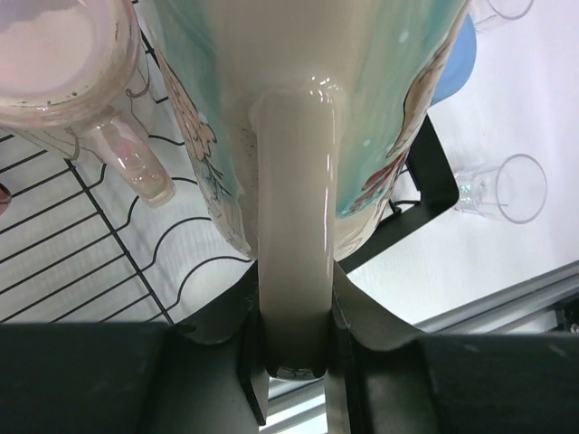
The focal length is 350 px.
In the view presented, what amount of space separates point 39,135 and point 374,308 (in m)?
0.168

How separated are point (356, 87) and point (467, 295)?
1.220 ft

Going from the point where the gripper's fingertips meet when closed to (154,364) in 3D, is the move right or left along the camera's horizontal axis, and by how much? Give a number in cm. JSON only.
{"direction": "left", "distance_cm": 1.7}

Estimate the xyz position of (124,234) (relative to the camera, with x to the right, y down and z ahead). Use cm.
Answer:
(-12.6, 1.3, 26.1)

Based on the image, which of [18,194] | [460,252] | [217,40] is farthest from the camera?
[460,252]

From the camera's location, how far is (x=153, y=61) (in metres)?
0.263

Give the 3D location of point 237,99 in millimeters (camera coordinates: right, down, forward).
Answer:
(-13, -27, 81)

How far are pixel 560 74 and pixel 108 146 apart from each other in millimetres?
508

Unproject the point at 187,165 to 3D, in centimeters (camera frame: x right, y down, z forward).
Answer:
(-8.2, -4.0, 27.3)

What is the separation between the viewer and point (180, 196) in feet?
0.894

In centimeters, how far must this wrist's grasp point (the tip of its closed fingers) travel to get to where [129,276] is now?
17.0

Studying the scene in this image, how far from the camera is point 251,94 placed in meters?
0.079

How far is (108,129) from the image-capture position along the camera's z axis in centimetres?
16.2

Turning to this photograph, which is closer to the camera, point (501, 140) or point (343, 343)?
point (343, 343)

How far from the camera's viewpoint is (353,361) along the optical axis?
6.3 centimetres

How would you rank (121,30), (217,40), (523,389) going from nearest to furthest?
(523,389), (217,40), (121,30)

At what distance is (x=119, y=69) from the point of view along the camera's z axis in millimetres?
150

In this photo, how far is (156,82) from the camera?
263mm

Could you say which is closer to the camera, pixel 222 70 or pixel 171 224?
pixel 222 70

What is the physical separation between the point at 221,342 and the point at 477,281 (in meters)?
0.398

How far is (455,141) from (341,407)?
1.179ft

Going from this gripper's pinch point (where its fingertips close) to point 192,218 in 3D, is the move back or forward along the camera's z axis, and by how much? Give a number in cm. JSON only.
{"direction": "forward", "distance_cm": 12.7}

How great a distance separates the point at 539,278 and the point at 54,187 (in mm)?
506

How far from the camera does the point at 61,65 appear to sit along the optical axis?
142 mm

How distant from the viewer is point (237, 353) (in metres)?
0.070

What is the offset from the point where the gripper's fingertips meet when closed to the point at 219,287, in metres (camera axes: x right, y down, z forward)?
(-0.061, 0.038, 0.137)

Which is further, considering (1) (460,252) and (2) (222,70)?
(1) (460,252)
